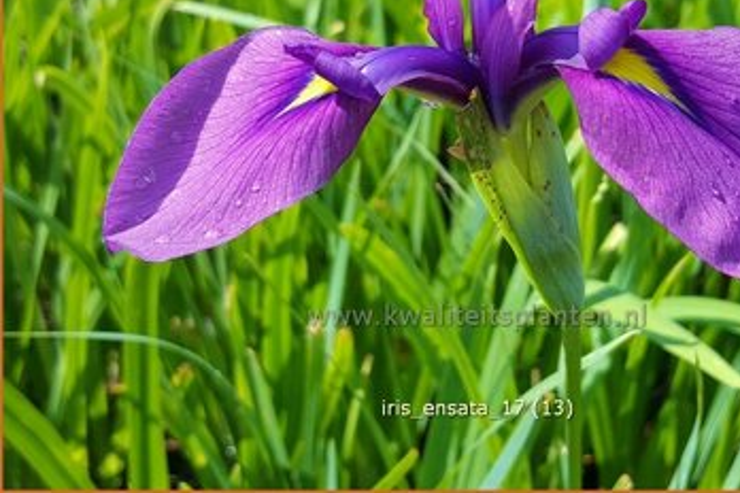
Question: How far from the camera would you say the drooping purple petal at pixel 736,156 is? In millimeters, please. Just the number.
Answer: 348

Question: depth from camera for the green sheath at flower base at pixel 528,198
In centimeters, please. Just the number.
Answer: 35.8

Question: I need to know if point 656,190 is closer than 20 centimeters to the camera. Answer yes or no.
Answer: no

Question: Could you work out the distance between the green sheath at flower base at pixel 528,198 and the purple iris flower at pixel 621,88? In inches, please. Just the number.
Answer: 1.0

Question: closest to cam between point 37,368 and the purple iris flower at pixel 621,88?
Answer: purple iris flower at pixel 621,88

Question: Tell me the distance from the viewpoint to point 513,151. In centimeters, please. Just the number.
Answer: 36.3

